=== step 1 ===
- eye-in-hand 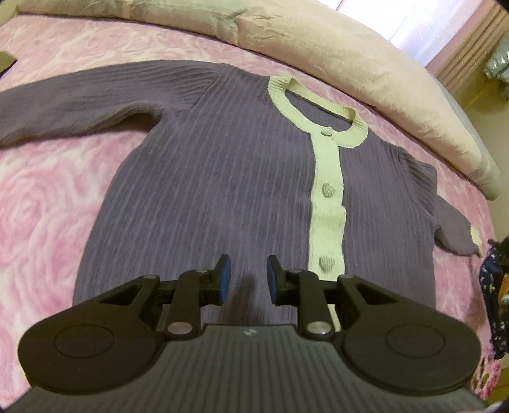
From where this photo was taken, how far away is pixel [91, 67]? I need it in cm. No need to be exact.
Maybe 28 cm.
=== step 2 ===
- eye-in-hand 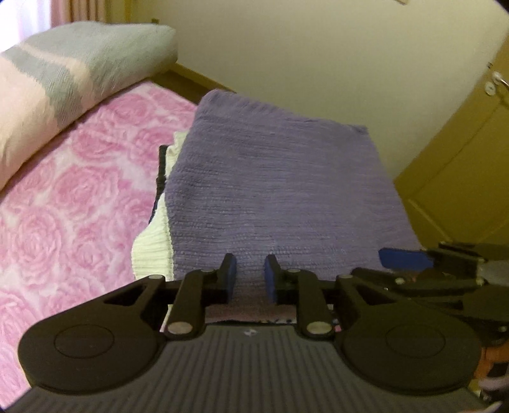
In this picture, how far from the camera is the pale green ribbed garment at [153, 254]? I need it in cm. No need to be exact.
Estimated at 15 cm.
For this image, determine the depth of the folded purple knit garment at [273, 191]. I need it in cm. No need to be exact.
Around 20 cm.
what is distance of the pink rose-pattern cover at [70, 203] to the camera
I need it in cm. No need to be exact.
Roughly 32 cm.
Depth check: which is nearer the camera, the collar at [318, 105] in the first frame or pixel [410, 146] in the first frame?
It's the collar at [318, 105] in the first frame.
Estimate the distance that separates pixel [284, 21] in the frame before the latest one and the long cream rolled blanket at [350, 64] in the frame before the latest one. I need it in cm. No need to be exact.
About 18 cm apart.
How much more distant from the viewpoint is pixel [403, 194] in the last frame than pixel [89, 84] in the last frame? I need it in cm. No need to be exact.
57 cm more distance.
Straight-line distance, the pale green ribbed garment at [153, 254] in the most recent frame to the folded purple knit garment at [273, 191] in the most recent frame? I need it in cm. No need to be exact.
~11 cm
